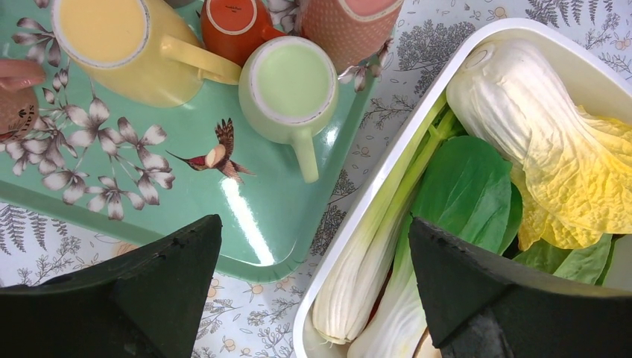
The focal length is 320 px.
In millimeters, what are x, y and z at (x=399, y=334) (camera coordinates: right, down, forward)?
(72, 132, 278)

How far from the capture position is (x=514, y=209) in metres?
0.28

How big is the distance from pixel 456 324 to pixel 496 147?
0.757ft

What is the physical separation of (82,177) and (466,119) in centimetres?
35.3

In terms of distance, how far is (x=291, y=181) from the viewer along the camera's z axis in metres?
0.32

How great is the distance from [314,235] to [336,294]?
5.8 centimetres

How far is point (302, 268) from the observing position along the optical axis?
336 millimetres

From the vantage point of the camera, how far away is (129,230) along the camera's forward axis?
30.3 centimetres

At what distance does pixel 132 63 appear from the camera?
0.646 feet

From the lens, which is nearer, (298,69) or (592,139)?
(298,69)

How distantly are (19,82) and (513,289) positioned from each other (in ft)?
1.14

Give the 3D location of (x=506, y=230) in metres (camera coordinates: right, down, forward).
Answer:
(0.160, 0.040, 0.269)

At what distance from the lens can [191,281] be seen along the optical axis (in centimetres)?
11.4

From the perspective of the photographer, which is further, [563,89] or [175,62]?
[563,89]

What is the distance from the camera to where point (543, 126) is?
254mm

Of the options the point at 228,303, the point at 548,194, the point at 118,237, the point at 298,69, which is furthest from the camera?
the point at 228,303

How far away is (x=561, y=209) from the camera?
26.9 cm
